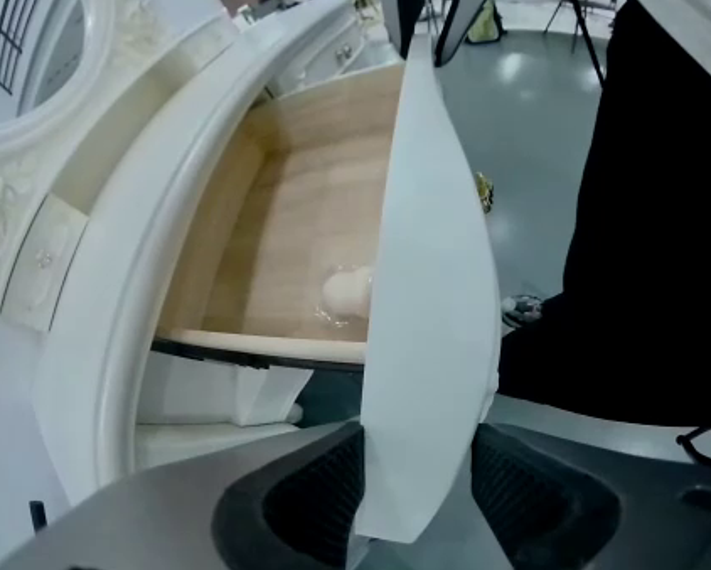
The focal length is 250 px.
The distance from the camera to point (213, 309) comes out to 29.9 centimeters.
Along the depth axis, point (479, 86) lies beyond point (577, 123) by 31.0 centimeters.
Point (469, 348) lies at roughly 8.3 centimeters from the camera.
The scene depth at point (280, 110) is 31.5 centimeters.
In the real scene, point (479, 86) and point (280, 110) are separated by 154.2 centimeters, point to point.
